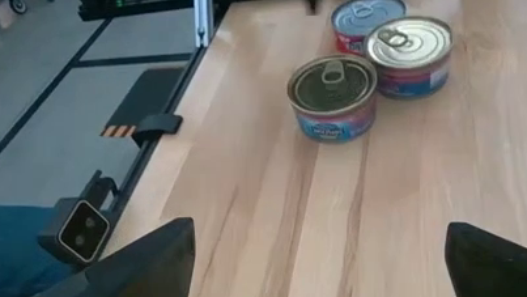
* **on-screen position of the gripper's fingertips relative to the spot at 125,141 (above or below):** below
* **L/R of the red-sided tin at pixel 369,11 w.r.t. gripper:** right
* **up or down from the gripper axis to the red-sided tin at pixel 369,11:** up
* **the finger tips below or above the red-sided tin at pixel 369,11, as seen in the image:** below
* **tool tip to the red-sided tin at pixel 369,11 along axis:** 16 inches
